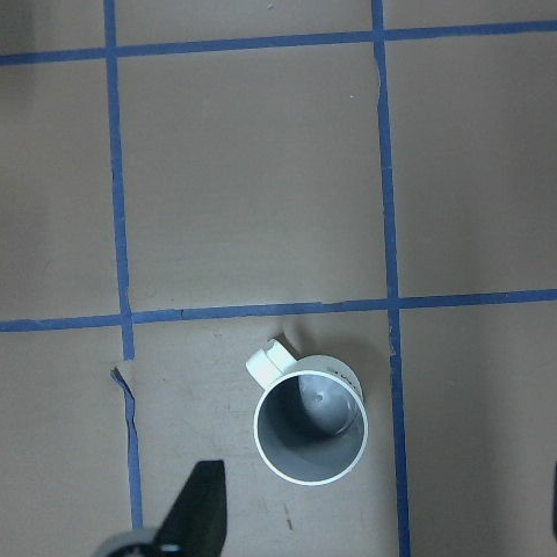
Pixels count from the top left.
> In the direction the gripper is pointing, how far off is the cup @ <311, 426>? Give it in centimeters.
31.3
> Is the cup @ <311, 426> on the gripper's right or left side?
left
